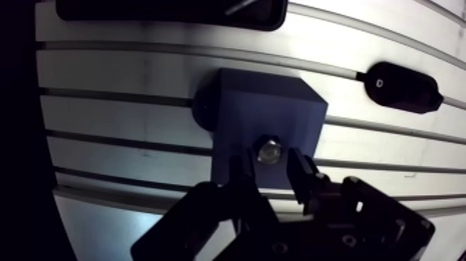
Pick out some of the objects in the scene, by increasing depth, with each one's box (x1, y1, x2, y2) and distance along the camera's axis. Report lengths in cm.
- blue box: [212, 69, 327, 190], 17.1 cm
- metal bolt: [256, 136, 282, 165], 17.6 cm

